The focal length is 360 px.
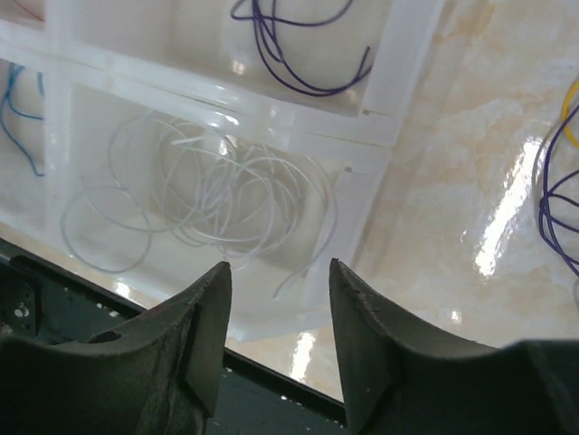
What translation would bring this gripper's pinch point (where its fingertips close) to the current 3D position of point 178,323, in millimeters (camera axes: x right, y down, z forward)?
(-22, 4, -66)

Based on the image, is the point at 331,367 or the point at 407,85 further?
the point at 331,367

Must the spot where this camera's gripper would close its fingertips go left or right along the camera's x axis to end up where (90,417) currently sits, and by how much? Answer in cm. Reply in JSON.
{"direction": "left", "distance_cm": 2.3}

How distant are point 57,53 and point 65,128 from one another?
39 mm

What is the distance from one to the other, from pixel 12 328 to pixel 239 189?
349 millimetres

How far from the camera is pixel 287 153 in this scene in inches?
9.38

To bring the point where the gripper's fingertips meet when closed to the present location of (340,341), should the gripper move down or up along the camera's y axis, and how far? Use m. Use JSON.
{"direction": "down", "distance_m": 0.020}

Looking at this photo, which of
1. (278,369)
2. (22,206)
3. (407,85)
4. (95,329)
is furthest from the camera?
(95,329)

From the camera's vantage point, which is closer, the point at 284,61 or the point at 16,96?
the point at 284,61

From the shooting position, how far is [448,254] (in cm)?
22.4

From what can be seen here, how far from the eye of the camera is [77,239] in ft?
0.757

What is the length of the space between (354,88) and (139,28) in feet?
0.459

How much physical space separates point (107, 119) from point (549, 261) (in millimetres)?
280

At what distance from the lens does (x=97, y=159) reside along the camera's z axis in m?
0.225

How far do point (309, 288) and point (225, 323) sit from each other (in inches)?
3.60

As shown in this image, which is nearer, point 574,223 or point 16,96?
point 574,223

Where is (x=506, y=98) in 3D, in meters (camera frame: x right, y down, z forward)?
(0.118, -0.066, 0.191)

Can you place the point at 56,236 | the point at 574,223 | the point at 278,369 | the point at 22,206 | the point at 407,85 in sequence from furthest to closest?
the point at 278,369, the point at 22,206, the point at 56,236, the point at 574,223, the point at 407,85

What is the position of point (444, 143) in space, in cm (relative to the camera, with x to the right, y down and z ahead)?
(9.1, -4.5, 20.7)

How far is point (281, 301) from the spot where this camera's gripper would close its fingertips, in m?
0.084

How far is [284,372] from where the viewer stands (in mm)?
295

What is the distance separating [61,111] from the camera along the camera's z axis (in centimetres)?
19.8

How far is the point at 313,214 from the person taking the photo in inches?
9.63

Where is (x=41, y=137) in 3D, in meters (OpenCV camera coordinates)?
(-0.223, -0.075, 0.314)

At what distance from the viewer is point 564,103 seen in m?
0.183

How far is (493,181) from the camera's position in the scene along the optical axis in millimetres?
204
